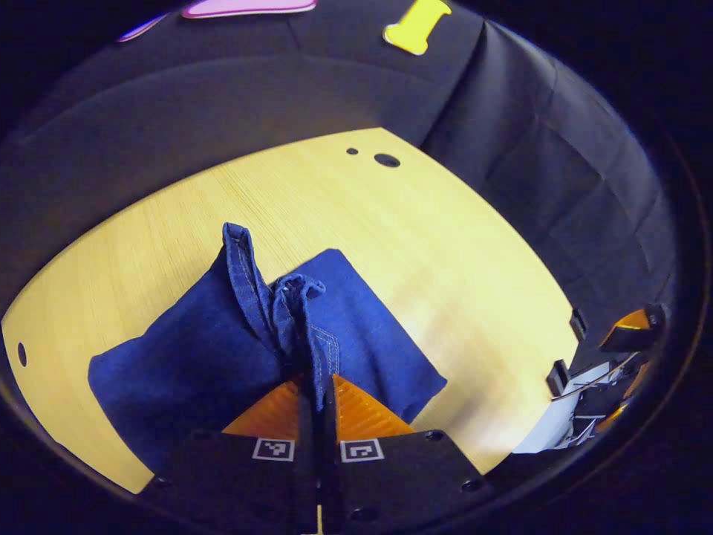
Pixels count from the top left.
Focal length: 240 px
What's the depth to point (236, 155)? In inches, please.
Looks like 12.0 in.
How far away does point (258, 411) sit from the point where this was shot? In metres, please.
About 0.086 m.
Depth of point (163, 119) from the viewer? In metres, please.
I'd estimate 0.146 m.
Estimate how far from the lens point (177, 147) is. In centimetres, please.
20.3 cm or so.
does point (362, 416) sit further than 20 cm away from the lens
nope
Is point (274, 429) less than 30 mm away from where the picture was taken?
nope
